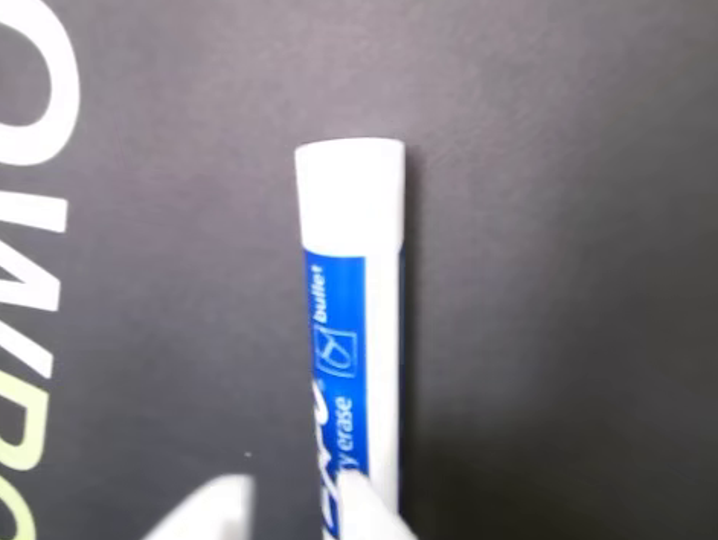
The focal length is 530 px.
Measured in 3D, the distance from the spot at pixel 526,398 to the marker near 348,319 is two inches.
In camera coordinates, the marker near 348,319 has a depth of four inches.
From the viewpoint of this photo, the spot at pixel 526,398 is four inches away.
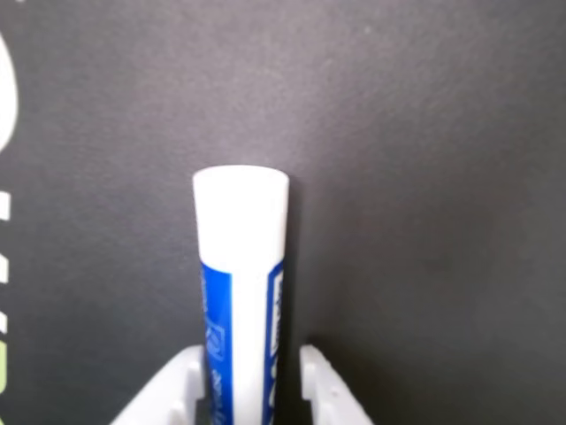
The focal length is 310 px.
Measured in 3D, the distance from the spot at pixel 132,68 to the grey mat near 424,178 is three inches.
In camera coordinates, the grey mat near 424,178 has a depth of three inches.
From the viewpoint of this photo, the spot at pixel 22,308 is four inches away.
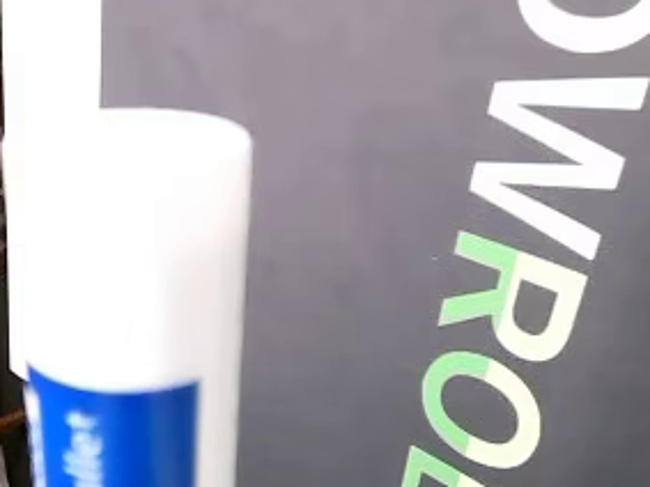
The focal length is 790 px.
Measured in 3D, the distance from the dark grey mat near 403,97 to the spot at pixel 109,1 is six inches.
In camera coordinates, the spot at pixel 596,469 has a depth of ten inches.
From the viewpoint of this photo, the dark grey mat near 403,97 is ten inches away.
